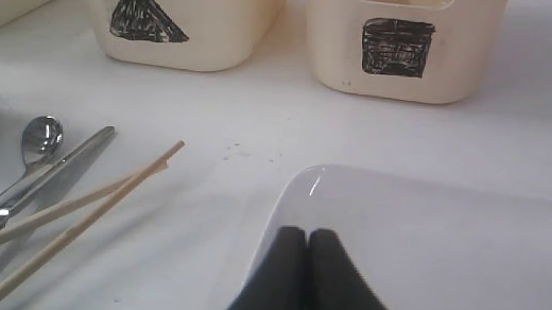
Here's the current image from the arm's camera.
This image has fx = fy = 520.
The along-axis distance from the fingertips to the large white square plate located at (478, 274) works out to 16.5 centimeters.
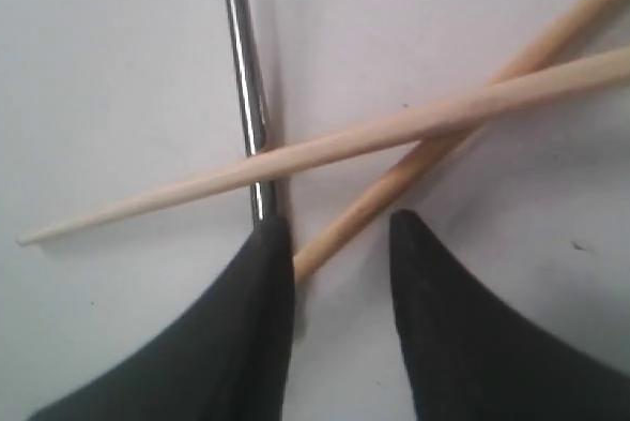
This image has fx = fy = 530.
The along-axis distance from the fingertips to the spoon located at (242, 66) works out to 4.4 centimeters.
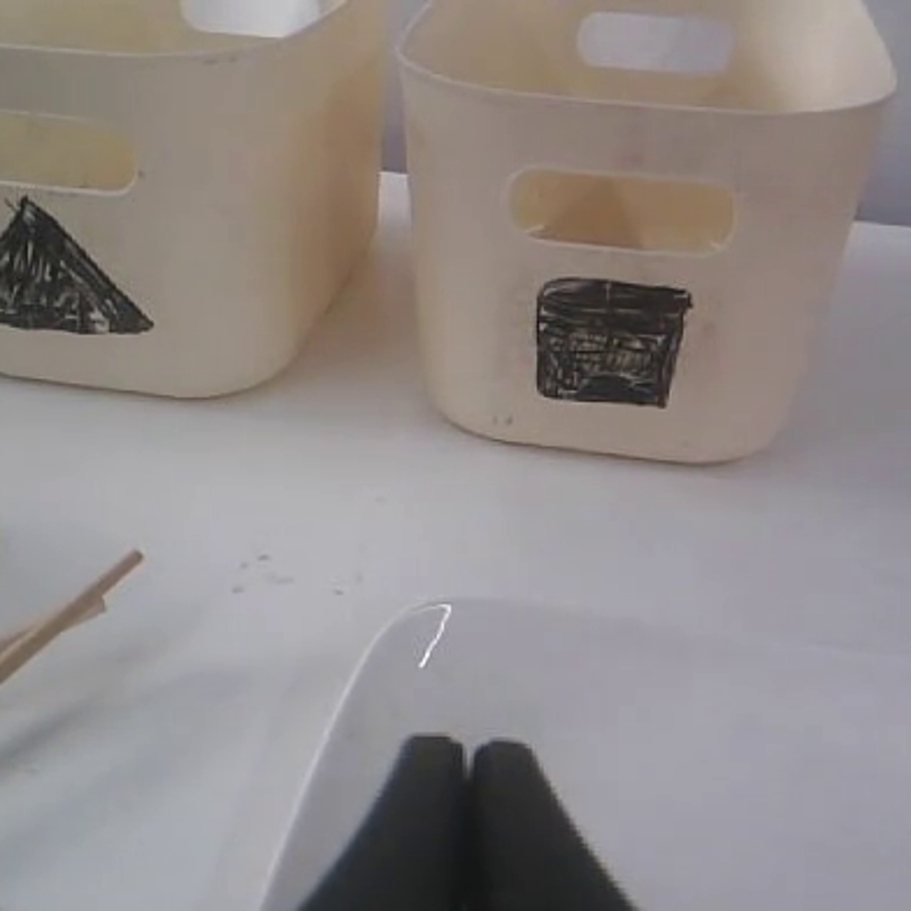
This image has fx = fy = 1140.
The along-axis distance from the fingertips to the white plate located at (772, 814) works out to 17.5 centimeters.
